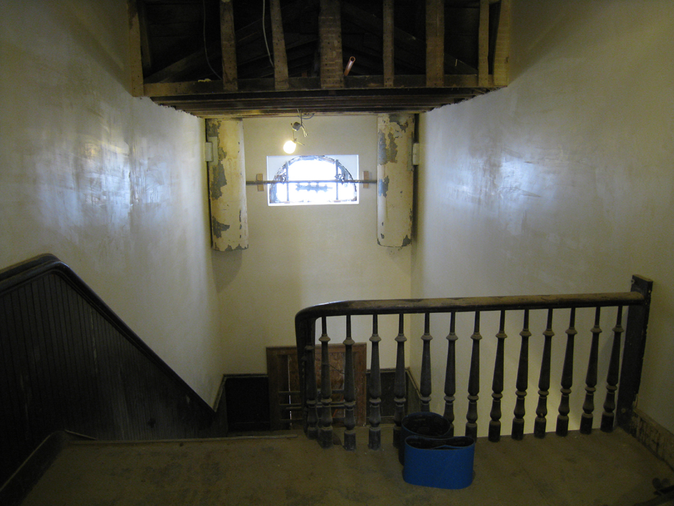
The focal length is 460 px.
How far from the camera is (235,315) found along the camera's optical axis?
5.50 meters

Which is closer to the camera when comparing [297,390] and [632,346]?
[632,346]

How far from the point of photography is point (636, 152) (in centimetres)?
179

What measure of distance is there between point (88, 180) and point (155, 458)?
1.34 meters

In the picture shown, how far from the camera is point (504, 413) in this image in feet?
9.84

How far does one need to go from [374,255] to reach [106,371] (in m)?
3.61

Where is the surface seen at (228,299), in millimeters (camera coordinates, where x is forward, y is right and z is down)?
(5441, -1297, 549)

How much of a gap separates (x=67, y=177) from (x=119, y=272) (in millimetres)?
710

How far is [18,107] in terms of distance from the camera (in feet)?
5.72

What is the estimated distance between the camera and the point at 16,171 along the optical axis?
171 centimetres

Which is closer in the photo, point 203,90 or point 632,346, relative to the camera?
point 632,346

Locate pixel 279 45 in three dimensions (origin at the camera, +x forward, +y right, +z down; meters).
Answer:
(2.81, -0.35, -1.28)

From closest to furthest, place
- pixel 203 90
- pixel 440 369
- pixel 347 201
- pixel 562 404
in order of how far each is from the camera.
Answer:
pixel 562 404, pixel 203 90, pixel 440 369, pixel 347 201

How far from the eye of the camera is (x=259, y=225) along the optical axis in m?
5.33

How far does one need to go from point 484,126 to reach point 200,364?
3.34 metres

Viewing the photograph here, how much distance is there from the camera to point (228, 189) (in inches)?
188

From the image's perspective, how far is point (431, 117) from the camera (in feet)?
15.0

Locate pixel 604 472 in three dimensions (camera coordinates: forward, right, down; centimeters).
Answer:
(171, 100, 82)

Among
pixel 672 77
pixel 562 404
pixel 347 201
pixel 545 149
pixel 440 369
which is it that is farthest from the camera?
pixel 347 201

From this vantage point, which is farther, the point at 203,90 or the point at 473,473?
the point at 203,90

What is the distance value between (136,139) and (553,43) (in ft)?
8.14

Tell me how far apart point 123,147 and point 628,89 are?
101 inches

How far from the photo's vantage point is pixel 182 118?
396cm
